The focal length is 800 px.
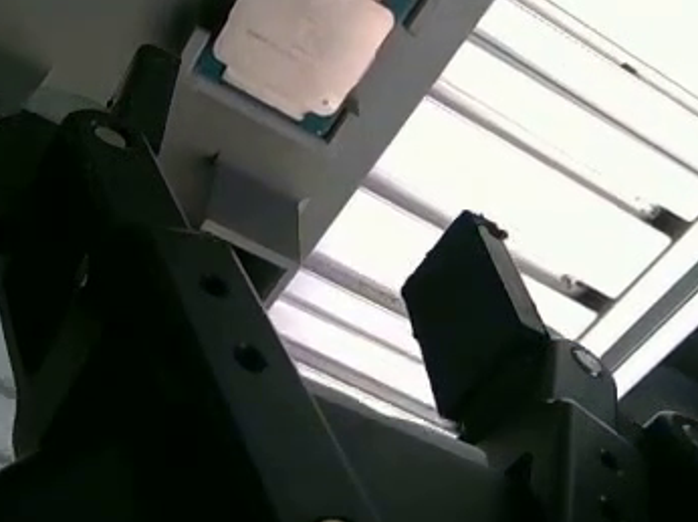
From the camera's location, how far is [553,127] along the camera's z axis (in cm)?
27.6

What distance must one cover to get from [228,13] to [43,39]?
0.061 m

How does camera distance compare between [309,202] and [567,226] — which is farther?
[567,226]

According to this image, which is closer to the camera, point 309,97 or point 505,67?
point 309,97

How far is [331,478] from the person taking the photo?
0.069 m

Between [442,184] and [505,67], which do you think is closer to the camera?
[505,67]

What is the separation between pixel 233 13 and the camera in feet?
0.732

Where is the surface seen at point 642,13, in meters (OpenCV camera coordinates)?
(0.092, -0.078, 0.256)

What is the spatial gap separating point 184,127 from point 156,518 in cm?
20.2

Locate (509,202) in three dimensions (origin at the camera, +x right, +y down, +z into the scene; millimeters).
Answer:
(56, -21, 290)

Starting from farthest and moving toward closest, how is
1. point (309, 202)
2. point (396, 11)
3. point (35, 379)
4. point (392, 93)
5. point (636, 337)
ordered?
point (636, 337), point (309, 202), point (392, 93), point (396, 11), point (35, 379)

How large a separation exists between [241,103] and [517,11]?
91 mm

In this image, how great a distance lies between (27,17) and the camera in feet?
0.760

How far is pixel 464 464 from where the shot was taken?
0.306 ft

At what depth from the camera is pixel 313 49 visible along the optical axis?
0.230 m

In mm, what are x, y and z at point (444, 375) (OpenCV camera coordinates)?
(15, 19, 135)

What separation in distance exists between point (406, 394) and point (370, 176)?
0.339ft

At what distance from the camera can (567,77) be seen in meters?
0.266

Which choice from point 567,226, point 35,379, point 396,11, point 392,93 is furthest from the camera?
point 567,226

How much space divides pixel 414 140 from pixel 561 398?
0.173 metres

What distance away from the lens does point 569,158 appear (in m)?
0.283

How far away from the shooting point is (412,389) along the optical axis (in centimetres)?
33.7
